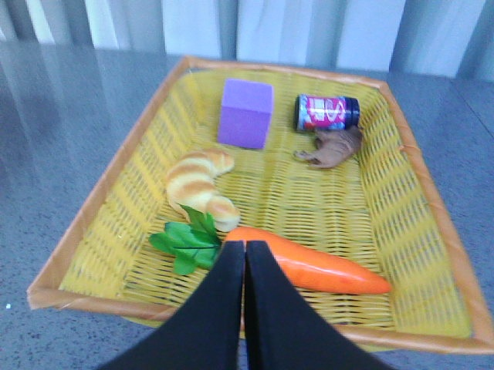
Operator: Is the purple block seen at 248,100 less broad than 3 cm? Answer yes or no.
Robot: no
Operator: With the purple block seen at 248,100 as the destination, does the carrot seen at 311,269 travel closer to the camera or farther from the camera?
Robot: farther
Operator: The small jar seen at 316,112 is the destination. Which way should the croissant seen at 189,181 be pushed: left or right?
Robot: right
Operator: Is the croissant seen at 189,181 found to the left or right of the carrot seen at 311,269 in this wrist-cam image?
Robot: left
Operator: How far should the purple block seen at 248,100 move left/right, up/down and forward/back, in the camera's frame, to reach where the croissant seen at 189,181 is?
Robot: left: 5.7 cm, down: 9.4 cm, back: 8.3 cm
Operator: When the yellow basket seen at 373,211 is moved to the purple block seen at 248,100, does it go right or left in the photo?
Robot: left
